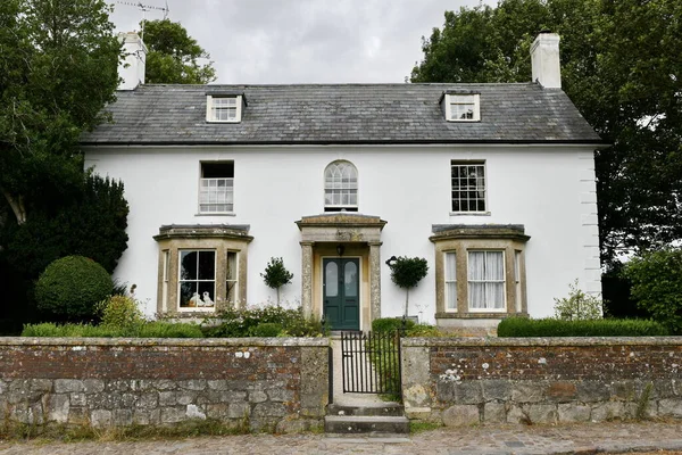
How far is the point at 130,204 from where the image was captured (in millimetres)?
17453

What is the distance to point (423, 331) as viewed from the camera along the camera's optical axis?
14.0 metres

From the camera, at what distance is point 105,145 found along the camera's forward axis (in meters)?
17.4

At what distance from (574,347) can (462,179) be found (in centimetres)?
1016

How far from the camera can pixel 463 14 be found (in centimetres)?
3400

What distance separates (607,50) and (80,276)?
65.0ft

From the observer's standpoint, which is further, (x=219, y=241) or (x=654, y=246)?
(x=654, y=246)

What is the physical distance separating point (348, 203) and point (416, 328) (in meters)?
5.00

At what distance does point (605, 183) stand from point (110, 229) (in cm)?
1959

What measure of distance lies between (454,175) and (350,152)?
3520mm

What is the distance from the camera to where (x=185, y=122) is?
1880 cm

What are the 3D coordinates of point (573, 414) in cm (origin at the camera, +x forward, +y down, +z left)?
(827, 286, -356)

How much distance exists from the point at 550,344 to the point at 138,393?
6.33 metres

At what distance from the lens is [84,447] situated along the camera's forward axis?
763cm

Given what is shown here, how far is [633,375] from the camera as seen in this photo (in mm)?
8375

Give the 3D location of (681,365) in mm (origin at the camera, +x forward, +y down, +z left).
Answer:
(8430, 2155, -5311)

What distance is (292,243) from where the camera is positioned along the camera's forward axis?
56.6 ft

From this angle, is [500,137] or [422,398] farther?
[500,137]

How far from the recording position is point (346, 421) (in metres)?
8.02

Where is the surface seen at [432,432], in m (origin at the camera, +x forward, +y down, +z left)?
(8.01, 3.04, -1.36)

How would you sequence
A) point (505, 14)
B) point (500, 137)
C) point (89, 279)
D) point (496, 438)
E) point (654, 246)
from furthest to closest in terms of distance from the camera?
point (505, 14) > point (654, 246) > point (500, 137) > point (89, 279) > point (496, 438)

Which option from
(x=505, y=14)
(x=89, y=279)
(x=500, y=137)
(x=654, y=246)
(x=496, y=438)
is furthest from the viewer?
(x=505, y=14)
